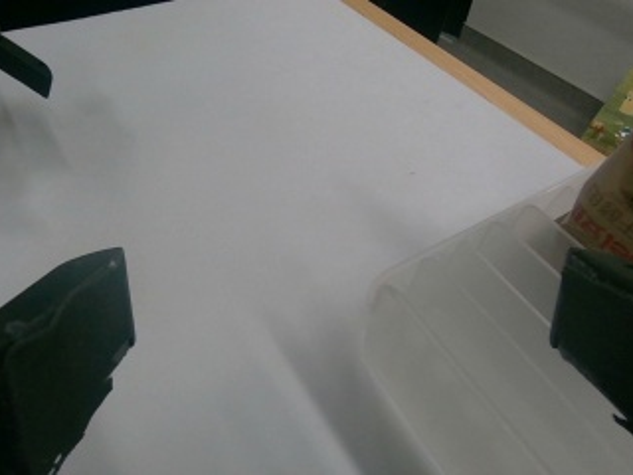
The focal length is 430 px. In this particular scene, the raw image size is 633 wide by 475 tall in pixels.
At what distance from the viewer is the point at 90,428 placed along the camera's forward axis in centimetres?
20.5

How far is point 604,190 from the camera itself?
0.18 meters

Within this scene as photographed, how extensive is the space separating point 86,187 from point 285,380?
198mm

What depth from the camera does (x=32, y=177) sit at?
0.984 feet

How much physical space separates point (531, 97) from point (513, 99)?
129.0 cm

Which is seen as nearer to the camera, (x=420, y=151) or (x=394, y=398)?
(x=394, y=398)

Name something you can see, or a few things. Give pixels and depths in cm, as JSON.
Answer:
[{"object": "container", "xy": [479, 335], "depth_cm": 24.8}]

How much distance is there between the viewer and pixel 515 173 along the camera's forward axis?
344 mm

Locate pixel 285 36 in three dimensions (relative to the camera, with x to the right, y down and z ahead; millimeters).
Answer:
(-32, -210, 448)

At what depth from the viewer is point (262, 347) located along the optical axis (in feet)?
0.78

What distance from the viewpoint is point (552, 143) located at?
395mm

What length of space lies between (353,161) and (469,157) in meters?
0.10

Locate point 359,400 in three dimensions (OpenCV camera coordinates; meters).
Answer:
(0.022, 0.085, 0.224)

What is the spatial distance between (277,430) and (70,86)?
33.8 centimetres

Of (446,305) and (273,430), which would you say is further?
(446,305)

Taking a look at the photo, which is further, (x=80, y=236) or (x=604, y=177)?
(x=80, y=236)

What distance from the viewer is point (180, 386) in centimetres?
22.2

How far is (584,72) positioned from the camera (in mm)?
1445
